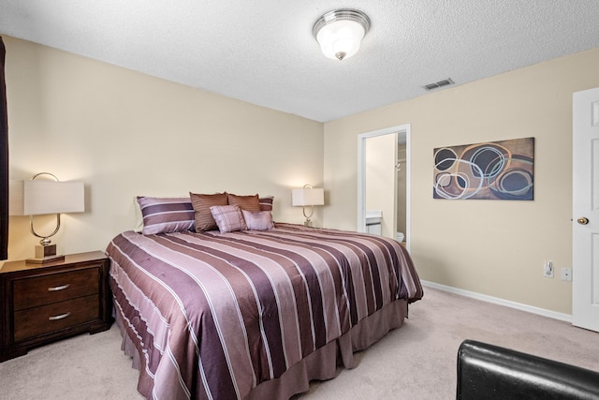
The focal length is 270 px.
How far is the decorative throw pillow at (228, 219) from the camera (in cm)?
280.7
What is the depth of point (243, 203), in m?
3.17
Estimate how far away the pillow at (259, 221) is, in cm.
292.8
